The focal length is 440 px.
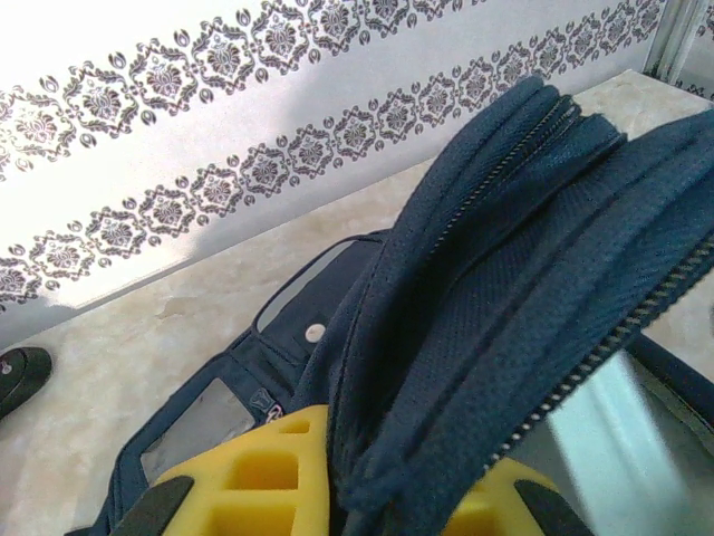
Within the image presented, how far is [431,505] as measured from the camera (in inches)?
2.26

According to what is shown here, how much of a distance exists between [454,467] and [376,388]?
23 mm

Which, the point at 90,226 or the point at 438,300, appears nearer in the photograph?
the point at 438,300

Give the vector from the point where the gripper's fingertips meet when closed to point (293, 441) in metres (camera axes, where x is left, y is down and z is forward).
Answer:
(0.010, -0.005, -0.019)

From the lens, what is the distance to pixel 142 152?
0.442m

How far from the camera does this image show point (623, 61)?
660 mm

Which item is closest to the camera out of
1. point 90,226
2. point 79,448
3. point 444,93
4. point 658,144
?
point 658,144

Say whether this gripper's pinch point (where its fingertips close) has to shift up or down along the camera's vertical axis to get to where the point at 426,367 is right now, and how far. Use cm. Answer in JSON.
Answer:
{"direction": "up", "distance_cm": 2.0}

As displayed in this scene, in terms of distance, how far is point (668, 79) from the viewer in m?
0.677

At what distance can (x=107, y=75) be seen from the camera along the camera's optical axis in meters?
0.388

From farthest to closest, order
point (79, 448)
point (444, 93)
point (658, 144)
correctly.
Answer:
point (444, 93)
point (79, 448)
point (658, 144)

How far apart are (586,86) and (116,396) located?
748 millimetres

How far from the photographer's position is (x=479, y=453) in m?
0.054

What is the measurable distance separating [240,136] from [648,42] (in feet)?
2.083

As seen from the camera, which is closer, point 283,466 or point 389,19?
point 283,466

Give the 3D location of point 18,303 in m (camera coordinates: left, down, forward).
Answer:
(0.367, 0.035, 0.481)

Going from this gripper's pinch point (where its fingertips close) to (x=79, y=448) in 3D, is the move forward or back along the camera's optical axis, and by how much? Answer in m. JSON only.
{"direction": "forward", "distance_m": 0.304}

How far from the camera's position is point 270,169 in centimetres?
51.7

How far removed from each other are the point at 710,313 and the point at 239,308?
1.478 ft

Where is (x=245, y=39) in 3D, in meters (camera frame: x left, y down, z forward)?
(0.100, -0.223, 0.420)

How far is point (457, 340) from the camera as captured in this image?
0.065 m

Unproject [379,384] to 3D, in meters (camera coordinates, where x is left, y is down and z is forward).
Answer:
(-0.005, 0.020, 0.077)

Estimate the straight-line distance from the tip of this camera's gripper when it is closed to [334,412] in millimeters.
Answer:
19

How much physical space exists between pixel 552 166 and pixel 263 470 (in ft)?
0.227

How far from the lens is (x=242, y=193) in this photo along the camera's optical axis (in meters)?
0.521

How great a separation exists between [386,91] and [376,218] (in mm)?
151

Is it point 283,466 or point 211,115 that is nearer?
point 283,466
